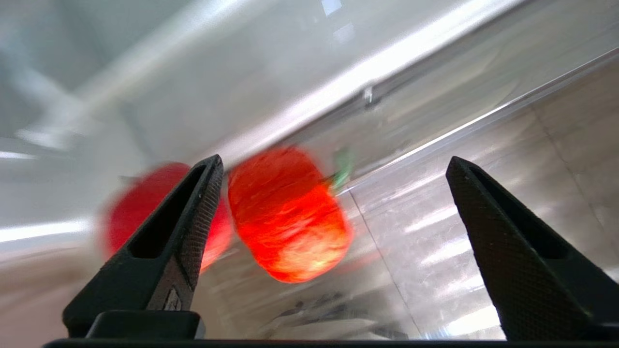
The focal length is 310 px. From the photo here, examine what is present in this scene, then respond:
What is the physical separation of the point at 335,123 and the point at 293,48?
0.260 feet

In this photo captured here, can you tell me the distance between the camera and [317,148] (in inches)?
11.46

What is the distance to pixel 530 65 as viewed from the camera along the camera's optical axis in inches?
9.90

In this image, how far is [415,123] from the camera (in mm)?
273

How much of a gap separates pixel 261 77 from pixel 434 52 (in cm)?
14.9

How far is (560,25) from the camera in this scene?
0.803 feet

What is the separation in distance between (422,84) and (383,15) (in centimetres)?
7.3

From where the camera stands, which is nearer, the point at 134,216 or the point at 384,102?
the point at 134,216

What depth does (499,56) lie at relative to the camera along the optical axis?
0.255 m

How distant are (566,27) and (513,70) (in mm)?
47

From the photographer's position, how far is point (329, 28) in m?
0.230

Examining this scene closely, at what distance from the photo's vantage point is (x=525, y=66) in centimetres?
25.2

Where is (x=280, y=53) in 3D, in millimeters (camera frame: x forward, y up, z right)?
(238, 92, -23)

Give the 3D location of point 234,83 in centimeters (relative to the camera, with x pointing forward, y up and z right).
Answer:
(24.4, 7.1, -5.9)

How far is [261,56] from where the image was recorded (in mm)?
239

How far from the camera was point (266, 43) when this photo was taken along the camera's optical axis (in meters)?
0.237

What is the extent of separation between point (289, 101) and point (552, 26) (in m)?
0.218

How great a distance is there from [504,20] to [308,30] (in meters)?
0.163

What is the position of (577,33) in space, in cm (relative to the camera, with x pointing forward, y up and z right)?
(24.3, 11.1, 21.0)
